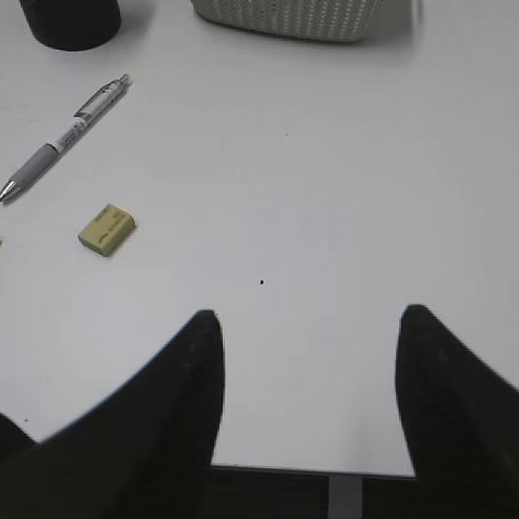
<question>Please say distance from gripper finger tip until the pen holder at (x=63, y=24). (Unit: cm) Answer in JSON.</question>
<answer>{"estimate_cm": 41.8}</answer>
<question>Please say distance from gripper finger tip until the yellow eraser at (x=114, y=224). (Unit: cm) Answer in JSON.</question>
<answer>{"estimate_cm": 27.2}</answer>
